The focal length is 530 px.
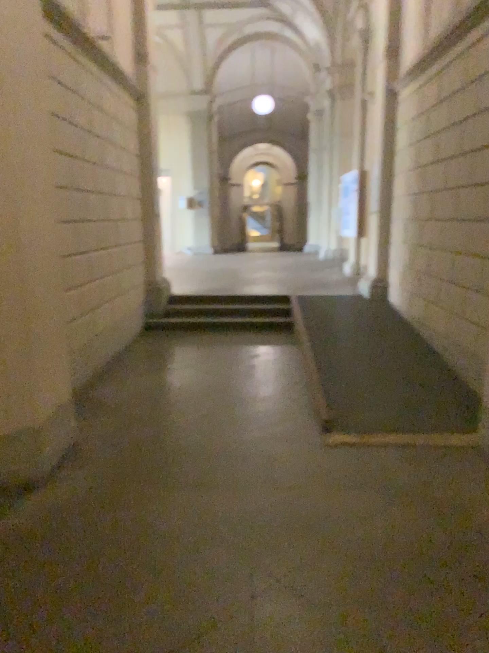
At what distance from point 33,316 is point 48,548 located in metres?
1.28

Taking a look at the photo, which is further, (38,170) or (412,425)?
(412,425)

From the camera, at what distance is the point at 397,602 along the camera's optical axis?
2109 millimetres

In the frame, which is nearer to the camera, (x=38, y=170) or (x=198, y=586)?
(x=198, y=586)

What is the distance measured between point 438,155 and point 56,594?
179 inches

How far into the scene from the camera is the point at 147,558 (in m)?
2.39

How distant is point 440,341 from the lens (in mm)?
4898

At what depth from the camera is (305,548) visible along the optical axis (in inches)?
97.0

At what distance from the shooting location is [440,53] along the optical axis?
15.9 feet

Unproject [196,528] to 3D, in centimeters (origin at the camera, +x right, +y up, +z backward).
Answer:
(-23, -103, -264)

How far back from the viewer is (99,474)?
3189mm

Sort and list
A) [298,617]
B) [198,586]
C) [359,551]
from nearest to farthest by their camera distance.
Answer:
[298,617] → [198,586] → [359,551]

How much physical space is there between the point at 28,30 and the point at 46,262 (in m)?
1.30

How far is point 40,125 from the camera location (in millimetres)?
3361

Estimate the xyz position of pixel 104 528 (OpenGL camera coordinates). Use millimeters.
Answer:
(-687, -1029, -2631)

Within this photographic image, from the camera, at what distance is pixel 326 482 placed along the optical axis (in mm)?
3086

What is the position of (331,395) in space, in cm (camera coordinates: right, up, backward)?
(72, -63, -439)

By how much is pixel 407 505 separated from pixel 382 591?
728mm

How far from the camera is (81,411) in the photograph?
4.25m

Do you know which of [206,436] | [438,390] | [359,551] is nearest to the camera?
[359,551]

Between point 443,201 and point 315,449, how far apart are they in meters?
2.61

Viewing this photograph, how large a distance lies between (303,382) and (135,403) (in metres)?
1.51

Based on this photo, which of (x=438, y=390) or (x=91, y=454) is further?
(x=438, y=390)
